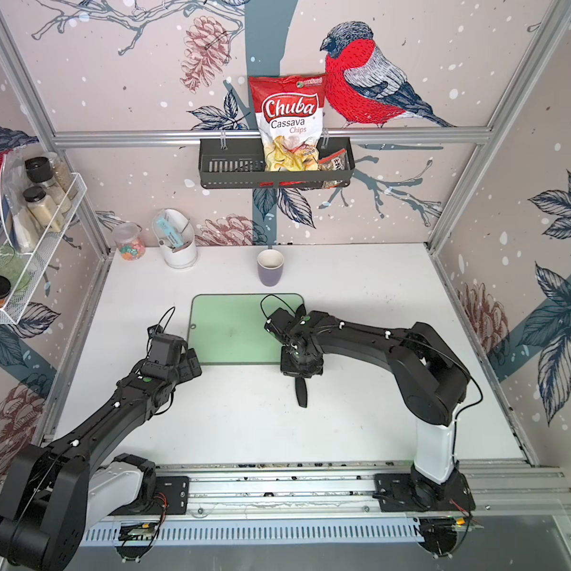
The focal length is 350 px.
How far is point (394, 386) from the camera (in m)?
0.527
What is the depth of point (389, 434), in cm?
83.7
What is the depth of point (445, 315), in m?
1.064
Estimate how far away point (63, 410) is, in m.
0.876
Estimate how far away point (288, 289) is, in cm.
111.4
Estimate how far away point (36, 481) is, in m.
0.453
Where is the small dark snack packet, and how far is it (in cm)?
(339, 161), 87.6 cm
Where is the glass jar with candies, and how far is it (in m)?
(130, 239), 1.148 m
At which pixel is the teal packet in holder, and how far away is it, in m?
(173, 236), 1.061 m
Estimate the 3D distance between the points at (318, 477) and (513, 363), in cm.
59.6
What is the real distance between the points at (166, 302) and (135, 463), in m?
0.505
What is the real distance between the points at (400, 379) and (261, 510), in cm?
45.3
